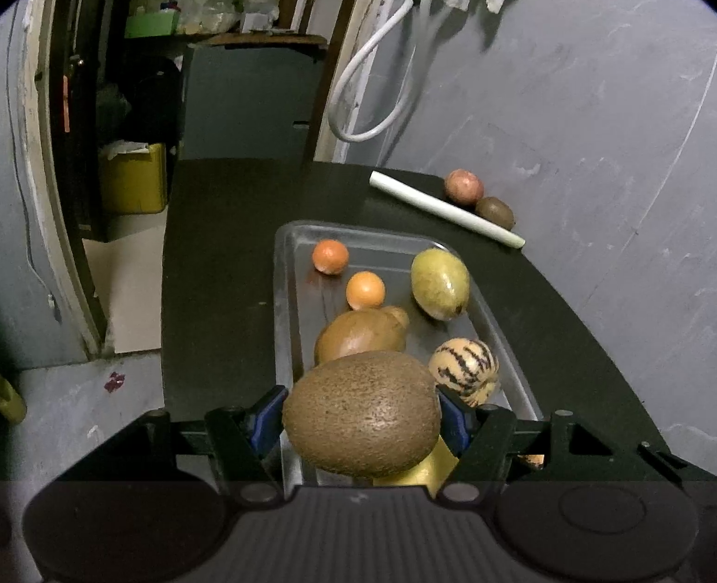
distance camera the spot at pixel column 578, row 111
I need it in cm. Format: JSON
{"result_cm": 36.4}
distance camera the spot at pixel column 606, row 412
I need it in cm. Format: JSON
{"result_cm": 28.6}
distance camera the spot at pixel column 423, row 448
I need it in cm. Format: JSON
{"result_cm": 11.2}
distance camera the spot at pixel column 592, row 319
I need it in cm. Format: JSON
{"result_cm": 39.0}
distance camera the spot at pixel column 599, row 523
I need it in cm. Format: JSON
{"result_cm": 3.9}
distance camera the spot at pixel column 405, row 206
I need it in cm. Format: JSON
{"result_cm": 48.1}
